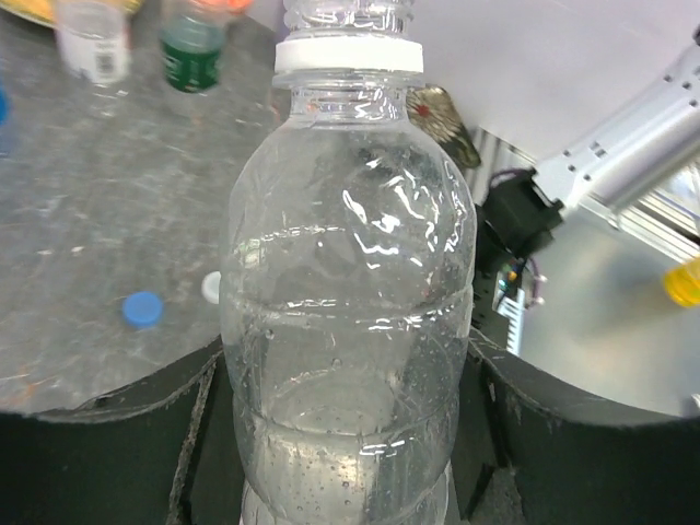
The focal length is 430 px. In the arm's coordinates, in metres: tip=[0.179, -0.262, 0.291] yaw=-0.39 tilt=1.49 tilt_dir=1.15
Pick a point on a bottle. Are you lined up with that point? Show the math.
Bottle: pixel (348, 241)
Where the gripper would land if lowered vertically: (351, 317)
Error right in the picture: about -0.023 m
Error up in the picture: about -0.023 m, after correcting for the viewing angle (in raw pixels, the point is above the landing spot)
Picture right, in the arm's axes = (cos(yaw), sin(yaw)) = (cos(-0.39), sin(-0.39)) = (0.925, -0.380)
Picture up, in the arm's axes = (-sin(yaw), cos(yaw)) = (0.380, 0.925)
Move = error right * picture right + error up * picture up = -0.023 * (0.925, -0.380) + (-0.023) * (0.380, 0.925) = (-0.030, -0.013) m
New position = tip + move = (0.179, -0.262) + (-0.030, -0.013) = (0.149, -0.275) m
Distance to move = sqrt((-0.030)^2 + (-0.013)^2) = 0.033 m
Lined up (within 0.02 m)? 0.033 >= 0.02, so no
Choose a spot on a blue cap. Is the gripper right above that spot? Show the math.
Blue cap: pixel (142, 308)
Where the gripper would land if lowered vertically: (351, 317)
Error right in the picture: about -0.116 m
Error up in the picture: about 0.118 m
Picture right, in the arm's axes = (cos(yaw), sin(yaw)) = (cos(-0.39), sin(-0.39)) = (0.925, -0.380)
Picture up, in the arm's axes = (-sin(yaw), cos(yaw)) = (0.380, 0.925)
Move = error right * picture right + error up * picture up = -0.116 * (0.925, -0.380) + 0.118 * (0.380, 0.925) = (-0.062, 0.153) m
New position = tip + move = (0.179, -0.262) + (-0.062, 0.153) = (0.117, -0.109) m
Distance to move = sqrt((-0.062)^2 + 0.153^2) = 0.165 m
Lined up (within 0.02 m)? 0.165 >= 0.02, so no
